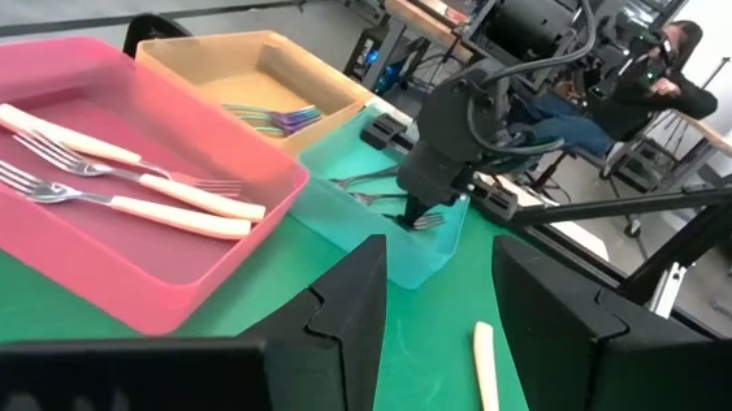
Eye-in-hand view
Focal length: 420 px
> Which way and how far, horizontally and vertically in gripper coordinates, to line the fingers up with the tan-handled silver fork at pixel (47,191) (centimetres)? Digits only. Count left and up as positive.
(28.4, -6.2)
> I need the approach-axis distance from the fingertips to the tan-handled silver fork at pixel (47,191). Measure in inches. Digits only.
7.9
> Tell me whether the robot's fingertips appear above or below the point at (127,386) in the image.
above
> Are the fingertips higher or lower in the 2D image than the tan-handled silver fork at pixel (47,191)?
lower
